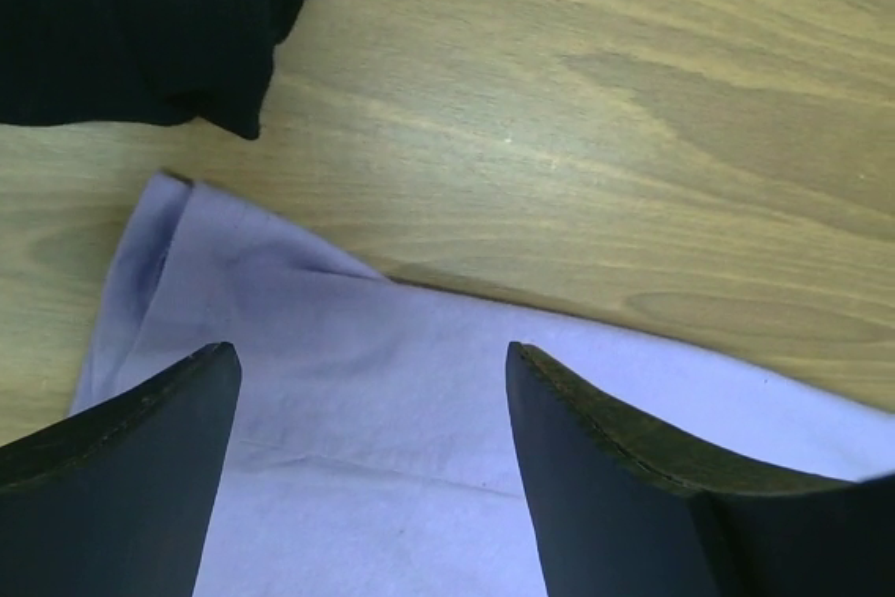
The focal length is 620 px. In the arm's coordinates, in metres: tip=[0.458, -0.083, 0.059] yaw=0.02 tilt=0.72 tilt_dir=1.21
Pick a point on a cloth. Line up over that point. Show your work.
Cloth: pixel (371, 531)
Where the gripper would land: (334, 312)
Error right in the image: about 0.011 m
Error up in the image: about -0.081 m
Image right, in the arm's axes = (cos(yaw), sin(yaw)) = (cos(0.02), sin(0.02)) = (1.000, 0.020)
Image up, in the arm's axes = (-sin(yaw), cos(yaw)) = (-0.020, 1.000)
Move = error right * image right + error up * image up = 0.011 * (1.000, 0.020) + (-0.081) * (-0.020, 1.000) = (0.013, -0.081) m
New position = tip + move = (0.458, -0.083) + (0.013, -0.081) = (0.471, -0.164) m
Length of the move = sqrt(0.013^2 + (-0.081)^2) = 0.082 m
Lined up before moving (within 0.02 m)? 0.082 >= 0.02, so no
